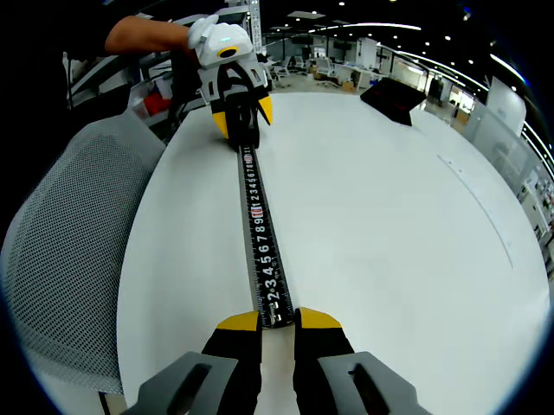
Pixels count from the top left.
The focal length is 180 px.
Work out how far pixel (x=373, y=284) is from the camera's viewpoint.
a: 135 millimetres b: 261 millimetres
a

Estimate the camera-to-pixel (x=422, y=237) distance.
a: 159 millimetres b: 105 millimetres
a

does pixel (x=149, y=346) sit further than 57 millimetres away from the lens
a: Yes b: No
a

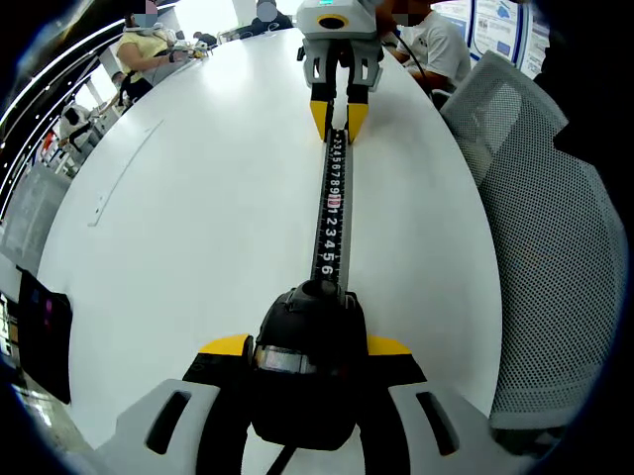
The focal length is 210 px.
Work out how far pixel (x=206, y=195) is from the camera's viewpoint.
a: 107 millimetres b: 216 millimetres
b

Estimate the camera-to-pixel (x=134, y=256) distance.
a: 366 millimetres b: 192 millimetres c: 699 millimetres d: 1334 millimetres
b

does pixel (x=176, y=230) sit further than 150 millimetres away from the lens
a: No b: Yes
b

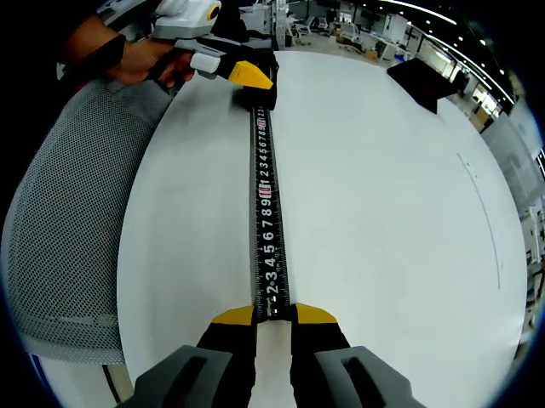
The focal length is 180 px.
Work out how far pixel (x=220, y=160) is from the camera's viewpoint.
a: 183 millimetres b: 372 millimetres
a

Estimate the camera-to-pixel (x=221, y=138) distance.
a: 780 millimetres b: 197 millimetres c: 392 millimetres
b

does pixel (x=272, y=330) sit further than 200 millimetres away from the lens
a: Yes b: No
b

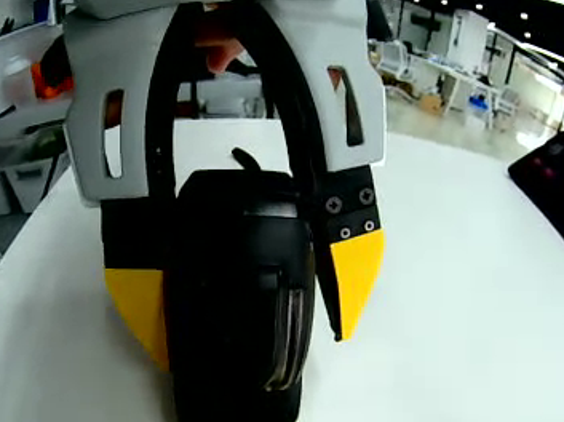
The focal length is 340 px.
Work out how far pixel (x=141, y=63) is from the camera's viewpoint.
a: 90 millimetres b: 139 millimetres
a

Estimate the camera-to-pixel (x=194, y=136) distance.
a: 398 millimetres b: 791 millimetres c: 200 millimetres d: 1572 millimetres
a

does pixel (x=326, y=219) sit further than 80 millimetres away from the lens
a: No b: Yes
b

